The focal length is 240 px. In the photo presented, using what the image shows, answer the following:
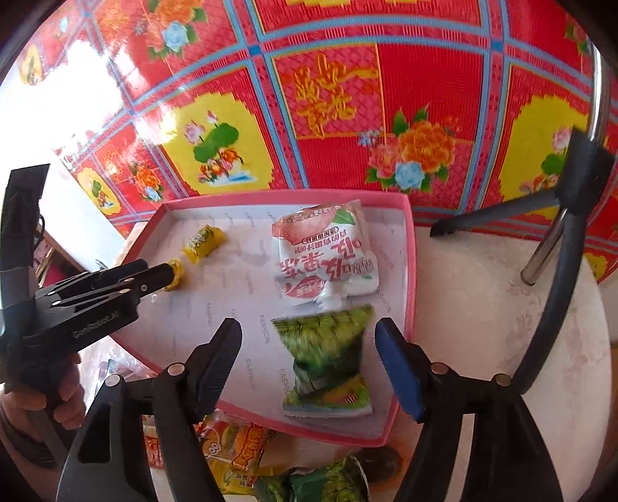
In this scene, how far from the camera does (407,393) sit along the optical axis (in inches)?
2.74

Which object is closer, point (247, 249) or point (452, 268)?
point (452, 268)

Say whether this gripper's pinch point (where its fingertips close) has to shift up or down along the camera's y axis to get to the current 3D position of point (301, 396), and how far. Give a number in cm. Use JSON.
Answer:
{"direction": "down", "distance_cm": 3.7}

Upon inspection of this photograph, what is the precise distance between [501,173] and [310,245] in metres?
0.156

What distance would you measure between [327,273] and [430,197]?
10.5cm

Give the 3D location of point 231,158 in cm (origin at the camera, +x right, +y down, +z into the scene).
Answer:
(-6.8, -8.8, 18.6)

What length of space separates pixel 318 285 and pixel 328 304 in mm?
14

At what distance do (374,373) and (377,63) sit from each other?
0.610 ft

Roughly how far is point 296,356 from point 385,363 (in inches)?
1.84

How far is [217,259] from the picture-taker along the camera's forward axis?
21.5cm

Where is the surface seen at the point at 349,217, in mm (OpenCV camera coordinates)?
(28, -29, 165)

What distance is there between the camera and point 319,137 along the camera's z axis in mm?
154

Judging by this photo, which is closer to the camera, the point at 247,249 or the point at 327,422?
the point at 327,422

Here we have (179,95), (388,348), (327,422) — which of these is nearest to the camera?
(388,348)

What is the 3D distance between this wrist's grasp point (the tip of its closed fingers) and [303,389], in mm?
37

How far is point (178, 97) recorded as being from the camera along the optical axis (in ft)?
0.452

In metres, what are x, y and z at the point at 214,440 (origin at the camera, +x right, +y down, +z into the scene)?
(-0.055, 0.106, 0.099)

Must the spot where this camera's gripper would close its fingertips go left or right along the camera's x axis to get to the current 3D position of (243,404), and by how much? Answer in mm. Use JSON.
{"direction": "left", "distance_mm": 46}

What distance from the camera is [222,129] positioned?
162 mm

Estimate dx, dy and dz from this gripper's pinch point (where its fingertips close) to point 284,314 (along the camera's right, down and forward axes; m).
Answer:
(-0.019, 0.004, 0.039)

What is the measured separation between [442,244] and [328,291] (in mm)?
108

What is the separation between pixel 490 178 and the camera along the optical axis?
0.434 ft

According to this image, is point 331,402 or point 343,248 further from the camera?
point 343,248

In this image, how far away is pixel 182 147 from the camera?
0.183 metres

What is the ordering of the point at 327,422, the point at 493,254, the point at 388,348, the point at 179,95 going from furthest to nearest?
1. the point at 493,254
2. the point at 179,95
3. the point at 327,422
4. the point at 388,348

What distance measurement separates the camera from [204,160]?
19.4cm

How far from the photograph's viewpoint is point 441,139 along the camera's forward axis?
0.413 ft
